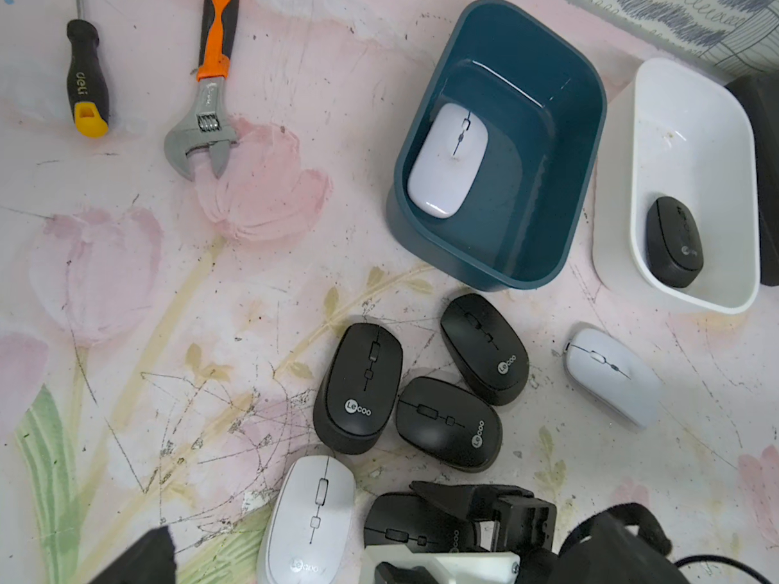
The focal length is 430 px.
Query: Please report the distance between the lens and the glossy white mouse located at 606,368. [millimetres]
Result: It's 410 millimetres away.
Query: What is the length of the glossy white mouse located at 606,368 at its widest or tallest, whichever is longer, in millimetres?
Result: Probably 109 millimetres.
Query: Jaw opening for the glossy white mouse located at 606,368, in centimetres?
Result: About 5.6 centimetres, judging by the image.
